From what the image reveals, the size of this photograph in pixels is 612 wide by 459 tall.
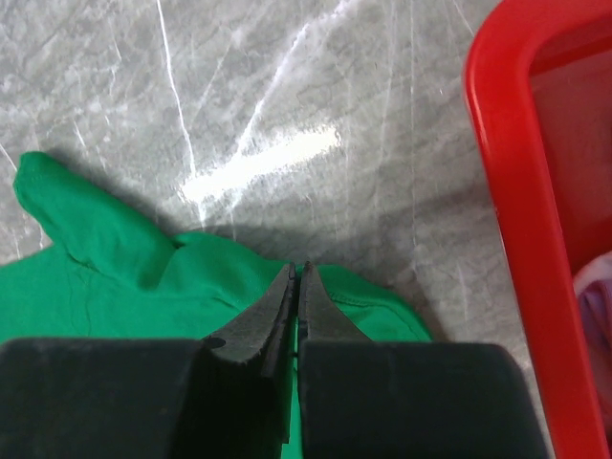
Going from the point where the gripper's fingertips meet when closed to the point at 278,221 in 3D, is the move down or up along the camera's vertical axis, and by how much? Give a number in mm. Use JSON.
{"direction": "up", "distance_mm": 22}

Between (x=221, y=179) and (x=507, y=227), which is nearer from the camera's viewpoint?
(x=507, y=227)

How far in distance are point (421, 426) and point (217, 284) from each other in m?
0.190

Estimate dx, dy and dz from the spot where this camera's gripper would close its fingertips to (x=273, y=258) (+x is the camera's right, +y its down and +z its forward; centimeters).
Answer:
(-1.7, -0.1, 6.2)

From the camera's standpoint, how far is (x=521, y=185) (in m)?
0.093

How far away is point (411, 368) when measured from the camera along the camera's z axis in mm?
32

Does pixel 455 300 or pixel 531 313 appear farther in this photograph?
pixel 455 300

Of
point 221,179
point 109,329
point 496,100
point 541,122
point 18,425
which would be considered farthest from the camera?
point 109,329

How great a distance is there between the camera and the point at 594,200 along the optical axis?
0.154 metres

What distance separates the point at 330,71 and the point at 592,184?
0.400 feet

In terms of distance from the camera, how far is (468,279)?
18.2 cm

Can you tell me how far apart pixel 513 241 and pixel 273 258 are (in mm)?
136

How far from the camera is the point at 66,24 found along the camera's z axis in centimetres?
20.8

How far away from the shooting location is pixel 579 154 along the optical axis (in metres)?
0.151

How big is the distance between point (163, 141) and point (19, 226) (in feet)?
0.474

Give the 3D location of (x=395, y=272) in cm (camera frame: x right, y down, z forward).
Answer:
(4.2, 2.3, 19.2)

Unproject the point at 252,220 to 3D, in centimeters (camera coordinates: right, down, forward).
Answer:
(-3.3, -0.4, 20.8)

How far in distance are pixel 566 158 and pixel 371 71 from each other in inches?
3.53

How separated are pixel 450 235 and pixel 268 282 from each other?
96mm

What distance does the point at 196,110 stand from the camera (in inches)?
7.85

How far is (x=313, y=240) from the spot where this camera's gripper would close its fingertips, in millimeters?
53

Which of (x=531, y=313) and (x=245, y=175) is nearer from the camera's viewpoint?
(x=531, y=313)

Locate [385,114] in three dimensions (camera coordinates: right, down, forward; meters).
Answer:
(0.033, -0.052, 0.172)

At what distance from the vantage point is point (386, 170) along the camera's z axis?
0.587 feet

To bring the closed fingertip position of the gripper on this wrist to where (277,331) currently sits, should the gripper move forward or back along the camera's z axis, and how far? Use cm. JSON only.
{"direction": "back", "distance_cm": 6.5}

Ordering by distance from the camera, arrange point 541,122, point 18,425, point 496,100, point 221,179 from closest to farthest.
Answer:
point 18,425 < point 496,100 < point 541,122 < point 221,179

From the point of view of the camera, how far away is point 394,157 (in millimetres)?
176
